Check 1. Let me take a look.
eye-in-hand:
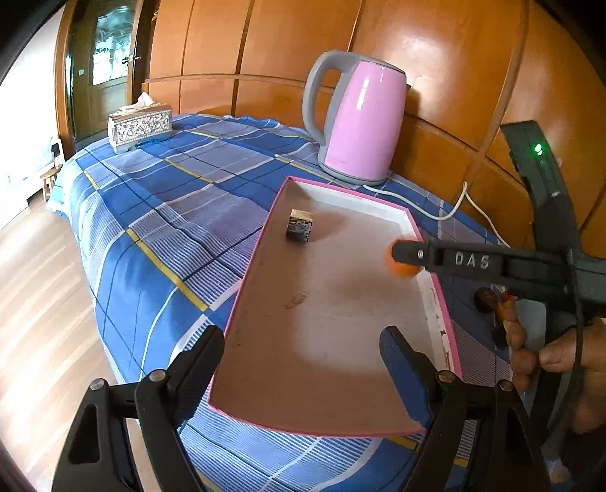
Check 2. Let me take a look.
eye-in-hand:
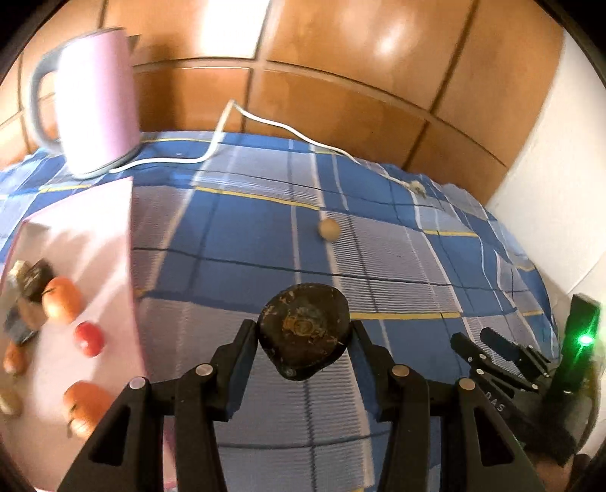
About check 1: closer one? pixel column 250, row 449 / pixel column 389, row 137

Pretty sure it's pixel column 250, row 449.

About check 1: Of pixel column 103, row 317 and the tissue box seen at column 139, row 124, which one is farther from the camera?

It would be the tissue box seen at column 139, row 124.

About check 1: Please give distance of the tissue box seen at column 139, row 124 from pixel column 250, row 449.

approx 63.7 centimetres

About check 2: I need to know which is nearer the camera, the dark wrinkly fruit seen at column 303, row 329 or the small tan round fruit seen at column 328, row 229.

The dark wrinkly fruit is closer.

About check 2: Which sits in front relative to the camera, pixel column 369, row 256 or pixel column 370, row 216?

Pixel column 369, row 256 is the nearer one.

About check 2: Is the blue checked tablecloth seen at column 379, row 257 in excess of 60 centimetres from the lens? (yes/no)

No

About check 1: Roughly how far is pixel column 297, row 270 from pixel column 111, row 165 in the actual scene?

~46.8 centimetres

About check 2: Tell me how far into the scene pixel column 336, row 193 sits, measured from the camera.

Pixel column 336, row 193 sits about 33.4 centimetres away.

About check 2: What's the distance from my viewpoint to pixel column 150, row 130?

Maybe 36.7 centimetres.

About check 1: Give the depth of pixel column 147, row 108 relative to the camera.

It's roughly 38.0 centimetres from the lens.

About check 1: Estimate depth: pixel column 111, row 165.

About 34.0 centimetres.

